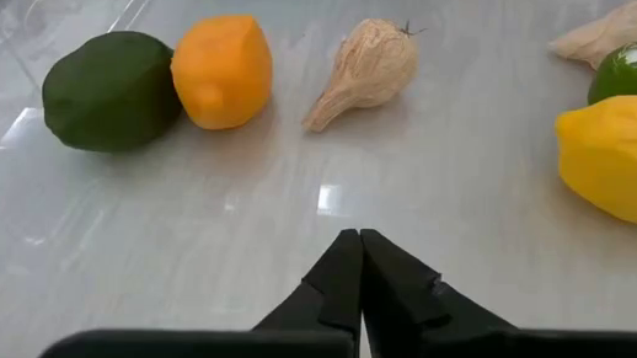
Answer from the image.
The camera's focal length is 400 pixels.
What distance separates pixel <210, 22> from the camera, in centimetres?
Answer:
About 21.5 centimeters.
How far is pixel <578, 212> from where the picture was taken, in centimetres?
Answer:
About 18.3 centimeters.
Need the closer of pixel <38, 281> and pixel <454, 63> to the camera.
Answer:
Pixel <38, 281>.
Camera-to-pixel <306, 28> range, in centimetres?
Answer:
About 28.4 centimeters.
